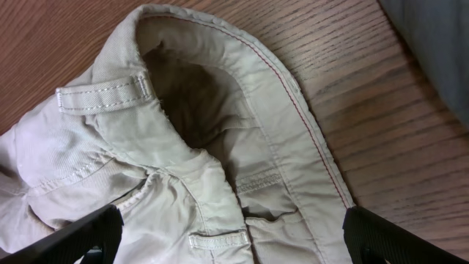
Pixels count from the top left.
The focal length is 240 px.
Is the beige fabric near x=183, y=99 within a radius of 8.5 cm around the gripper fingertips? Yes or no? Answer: No
